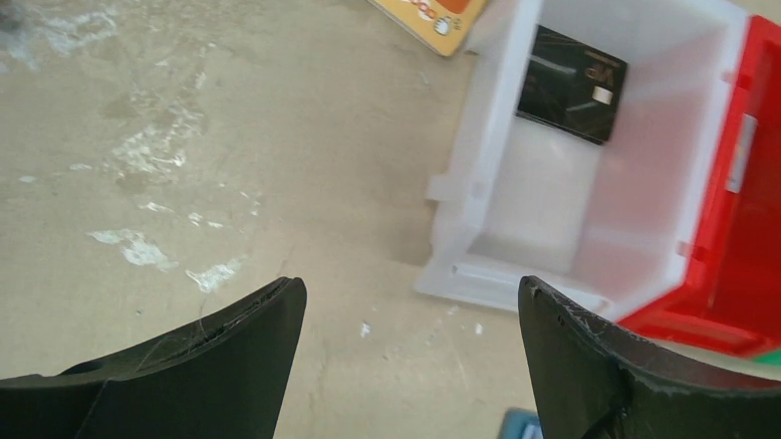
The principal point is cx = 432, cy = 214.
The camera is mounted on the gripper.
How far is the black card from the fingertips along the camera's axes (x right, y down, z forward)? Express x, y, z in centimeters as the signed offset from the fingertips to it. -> 9.7, -11.2, 12.0
